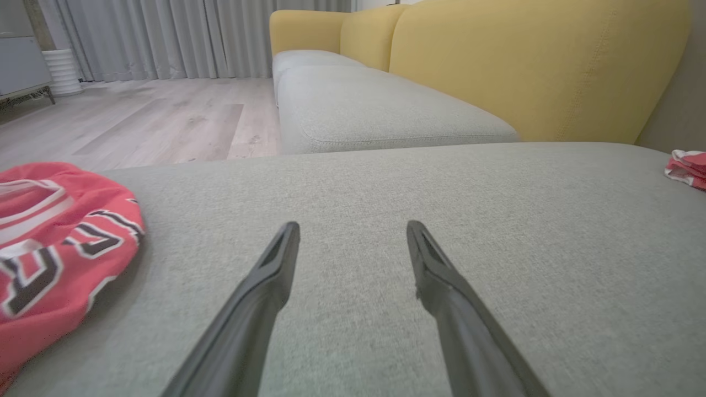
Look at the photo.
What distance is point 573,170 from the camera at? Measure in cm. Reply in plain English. Point 573,170 lies at roughly 33.1 cm from the camera.
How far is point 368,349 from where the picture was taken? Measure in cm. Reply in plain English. Seen from the camera, point 368,349 lies at a depth of 13.8 cm.
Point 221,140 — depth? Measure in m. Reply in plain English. In camera coordinates, point 221,140 has a depth of 1.442 m.
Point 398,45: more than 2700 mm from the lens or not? no
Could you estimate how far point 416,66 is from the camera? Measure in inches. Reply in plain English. The z-distance from the camera to point 416,66 is 47.9 in.
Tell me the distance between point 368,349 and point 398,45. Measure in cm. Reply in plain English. Point 368,349 and point 398,45 sit about 156.5 cm from each other.
